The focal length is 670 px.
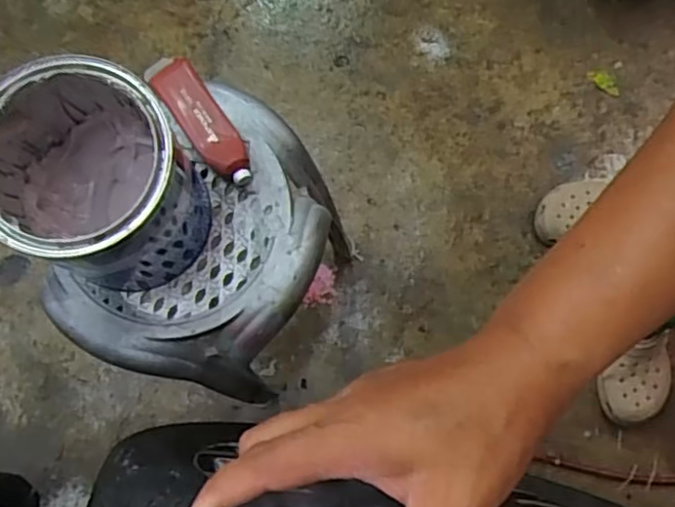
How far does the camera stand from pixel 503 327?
0.299m

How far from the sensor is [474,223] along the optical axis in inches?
45.97

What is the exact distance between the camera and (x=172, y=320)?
702mm

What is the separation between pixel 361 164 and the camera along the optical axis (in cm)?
120.0

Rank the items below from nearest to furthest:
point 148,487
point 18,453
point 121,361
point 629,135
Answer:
point 148,487 → point 121,361 → point 18,453 → point 629,135

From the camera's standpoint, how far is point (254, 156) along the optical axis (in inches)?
29.06

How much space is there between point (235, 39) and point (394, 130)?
0.353 m

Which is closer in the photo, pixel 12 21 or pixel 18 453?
pixel 18 453

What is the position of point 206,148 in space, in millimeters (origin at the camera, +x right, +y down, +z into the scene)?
(-143, -114, 725)

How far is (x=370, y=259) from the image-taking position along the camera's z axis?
1167mm

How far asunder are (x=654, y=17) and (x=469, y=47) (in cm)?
35.0

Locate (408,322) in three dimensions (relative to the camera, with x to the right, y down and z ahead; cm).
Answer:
(12.2, 11.8, 114.6)

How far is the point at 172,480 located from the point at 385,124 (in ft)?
2.648

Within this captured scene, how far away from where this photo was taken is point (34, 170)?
66.3 cm

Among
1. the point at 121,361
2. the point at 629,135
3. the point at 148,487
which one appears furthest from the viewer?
the point at 629,135

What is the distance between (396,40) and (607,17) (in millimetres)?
400

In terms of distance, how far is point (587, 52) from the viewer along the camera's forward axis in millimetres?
1243

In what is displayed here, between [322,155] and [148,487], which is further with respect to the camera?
[322,155]

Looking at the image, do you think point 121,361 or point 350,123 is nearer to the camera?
point 121,361

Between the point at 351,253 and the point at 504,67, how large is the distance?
456mm

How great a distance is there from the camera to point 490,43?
4.096 ft

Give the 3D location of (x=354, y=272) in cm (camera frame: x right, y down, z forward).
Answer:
(3.0, 3.3, 116.1)
